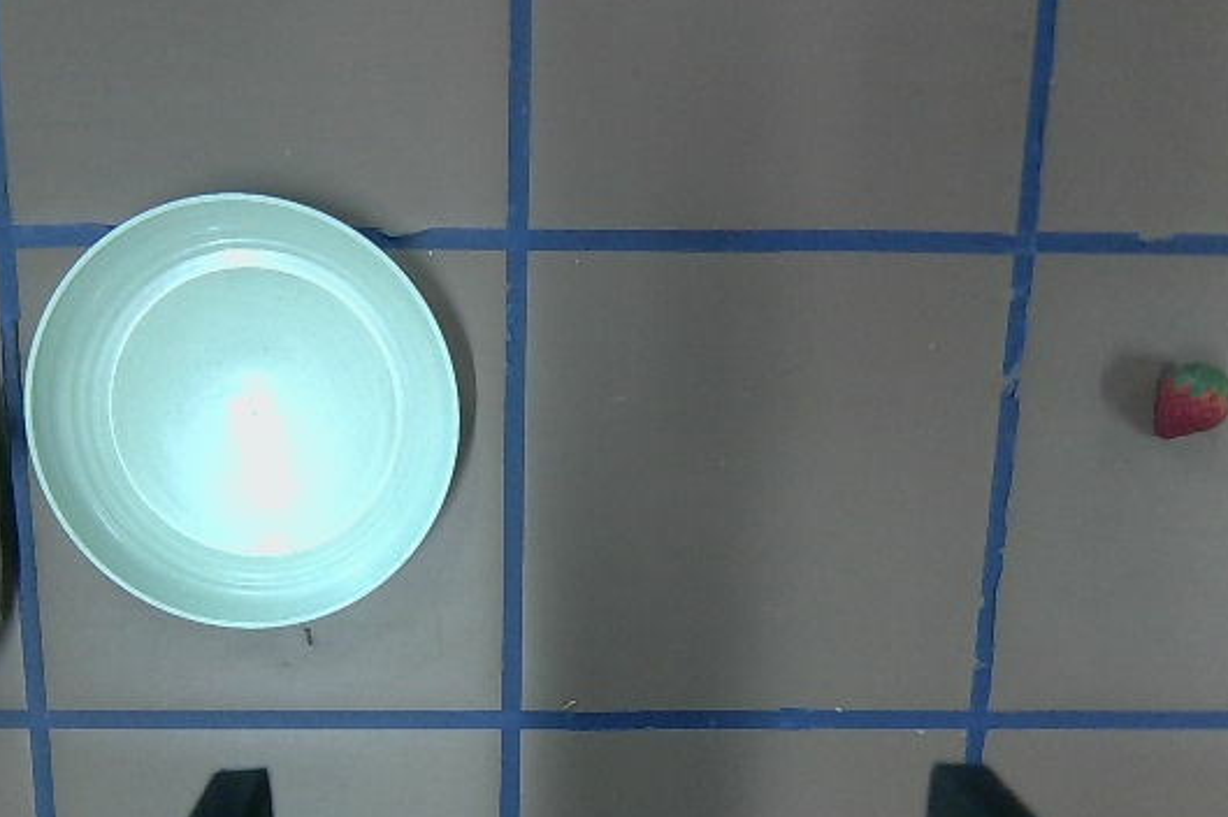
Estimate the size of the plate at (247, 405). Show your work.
Actual size ~ 19.4 cm
Opposite edges: (26, 409), (458, 409)
Size in the image = 458 - 26 = 432 px
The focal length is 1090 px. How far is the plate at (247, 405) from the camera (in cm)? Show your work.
Depth = focal length * actual size / size in the image = 1090 * 19.4 / 432 = 48.9 cm
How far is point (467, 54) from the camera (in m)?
0.49
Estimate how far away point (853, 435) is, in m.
0.52
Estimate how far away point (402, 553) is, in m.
0.51
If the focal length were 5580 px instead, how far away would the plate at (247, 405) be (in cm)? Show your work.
Depth = focal length * actual size / size in the image = 5580 * 19.4 / 432 = 250.6 cm
